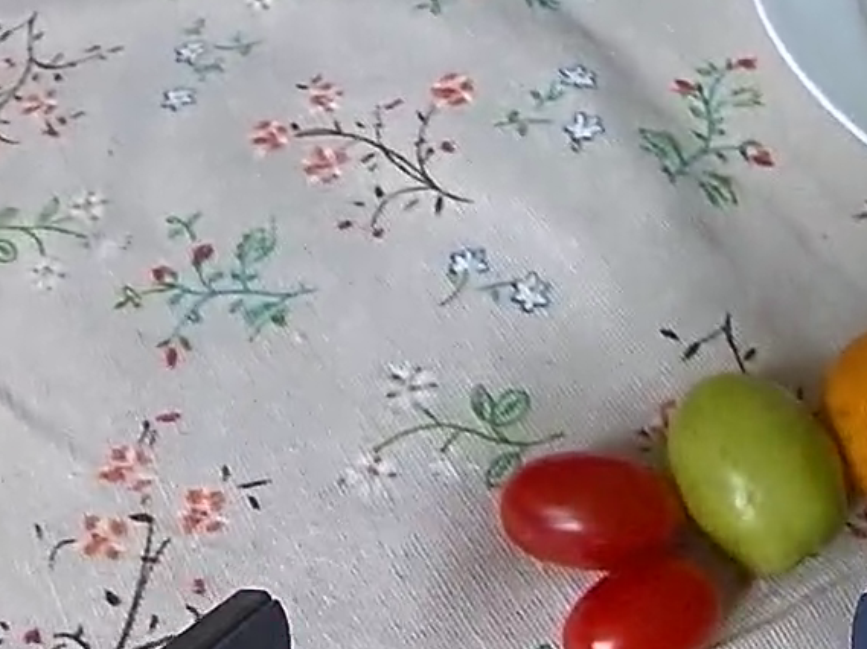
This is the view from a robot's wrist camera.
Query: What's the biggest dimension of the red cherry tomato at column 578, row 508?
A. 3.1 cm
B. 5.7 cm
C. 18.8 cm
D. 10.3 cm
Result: A.
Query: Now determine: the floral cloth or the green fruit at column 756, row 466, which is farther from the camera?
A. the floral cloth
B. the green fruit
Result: A.
